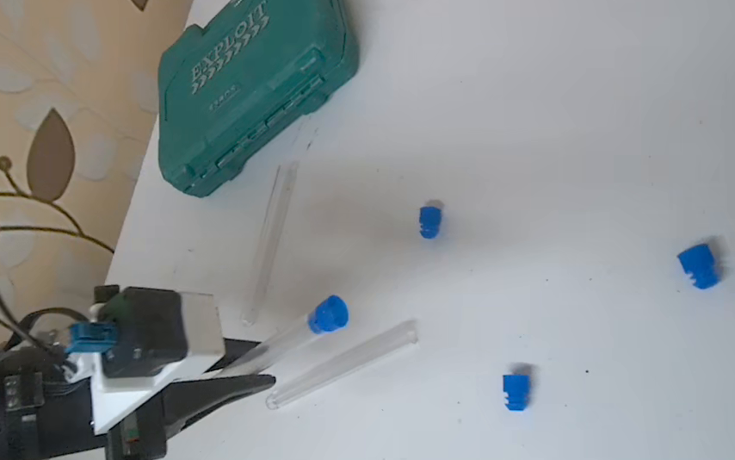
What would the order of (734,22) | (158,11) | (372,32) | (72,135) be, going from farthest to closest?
(158,11) > (72,135) > (372,32) > (734,22)

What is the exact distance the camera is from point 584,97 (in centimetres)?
41.2

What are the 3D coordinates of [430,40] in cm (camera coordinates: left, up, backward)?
(-5.5, 15.2, -52.1)

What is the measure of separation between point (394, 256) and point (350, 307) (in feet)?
0.174

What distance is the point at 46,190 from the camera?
2.428 ft

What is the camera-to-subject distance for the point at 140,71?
833 mm

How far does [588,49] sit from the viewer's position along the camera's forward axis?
42.5 centimetres

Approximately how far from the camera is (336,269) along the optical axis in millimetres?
492

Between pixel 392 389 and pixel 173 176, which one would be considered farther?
pixel 173 176

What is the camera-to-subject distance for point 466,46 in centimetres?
49.5

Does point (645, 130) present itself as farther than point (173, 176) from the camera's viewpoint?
No

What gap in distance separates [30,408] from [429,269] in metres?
0.272

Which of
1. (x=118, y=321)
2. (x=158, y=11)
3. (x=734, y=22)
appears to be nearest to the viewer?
(x=118, y=321)

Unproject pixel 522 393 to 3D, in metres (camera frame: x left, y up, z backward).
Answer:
(-0.097, -0.096, -0.358)

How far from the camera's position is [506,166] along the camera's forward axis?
0.429 m

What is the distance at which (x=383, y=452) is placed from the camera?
1.325 ft

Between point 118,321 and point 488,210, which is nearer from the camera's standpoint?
point 118,321

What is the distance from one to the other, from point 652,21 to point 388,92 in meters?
0.213

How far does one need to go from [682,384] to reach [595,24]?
0.797ft

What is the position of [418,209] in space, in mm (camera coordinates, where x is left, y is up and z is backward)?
(-40, 13, -462)

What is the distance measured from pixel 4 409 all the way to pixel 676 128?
412 millimetres

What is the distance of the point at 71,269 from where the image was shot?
2.514 feet

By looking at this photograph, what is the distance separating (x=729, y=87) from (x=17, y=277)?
2.493 ft
